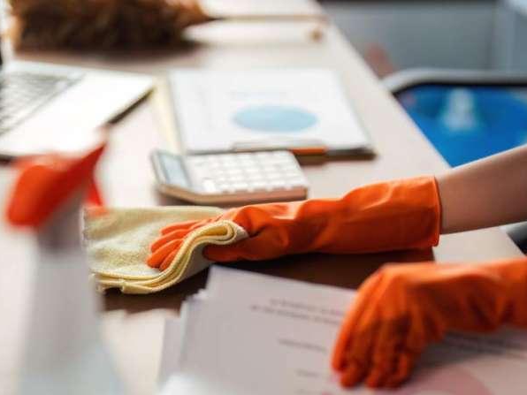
Need the farther of the orange rubber glove at pixel x=323, y=225 and the clipboard from the camera. Tell me briefly.
Answer:
Farther: the clipboard
Camera distance of the yellow microfiber cloth? I need it in cm. Tell me briefly.
Answer:
Depth: 109.2cm.
Depth to the spot at x=374, y=363, please. I need it in cm. Tell me briefly.
Answer:
Looks like 90.2cm.
Which has the lower depth value, the spot at x=450, y=326 or the spot at x=76, y=330? Tell me briefly.
Answer:
That's the spot at x=76, y=330.
please estimate depth for the spot at x=3, y=368
I need it in cm. Tell me briefly.
Answer:
It's 95.7cm away.
Distance from the spot at x=450, y=326 to the clipboard at pixel x=265, y=112? I need it in cm. Tell me briefly.
Answer:
52.5cm
Distance between the orange rubber glove at pixel x=323, y=225 and the yellow microfiber cloth at pixel x=133, y=241 please
I need it in cm. Tell me briefly.
Answer:
approx 14.7cm
